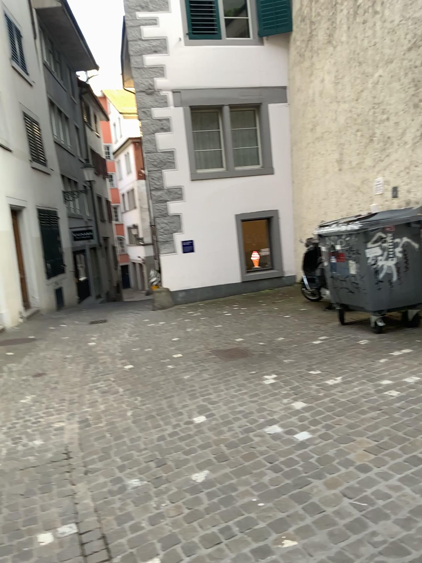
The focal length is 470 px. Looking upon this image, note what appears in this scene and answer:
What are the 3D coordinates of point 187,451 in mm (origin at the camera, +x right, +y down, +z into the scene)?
(-154, 1163, 3104)

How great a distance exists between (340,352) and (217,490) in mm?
2467

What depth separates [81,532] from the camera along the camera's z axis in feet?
8.02

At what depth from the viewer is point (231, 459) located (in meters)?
2.87

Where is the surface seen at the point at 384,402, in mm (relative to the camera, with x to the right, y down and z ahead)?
(1212, 882, 3250)

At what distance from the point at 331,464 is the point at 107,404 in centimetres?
230

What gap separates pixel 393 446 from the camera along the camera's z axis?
2.67m

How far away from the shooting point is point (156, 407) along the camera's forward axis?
4.02 m

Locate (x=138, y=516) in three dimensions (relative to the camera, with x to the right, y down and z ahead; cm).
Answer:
(-38, 127, 247)

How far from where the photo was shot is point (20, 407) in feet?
14.3

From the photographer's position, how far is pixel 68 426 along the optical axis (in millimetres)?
3834

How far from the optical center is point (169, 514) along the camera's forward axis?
2.43 meters

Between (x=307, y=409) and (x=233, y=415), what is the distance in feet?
1.84

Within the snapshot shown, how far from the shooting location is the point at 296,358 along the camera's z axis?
4.72 meters

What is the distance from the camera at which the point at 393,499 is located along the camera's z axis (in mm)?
2209

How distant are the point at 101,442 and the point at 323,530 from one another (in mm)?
1909
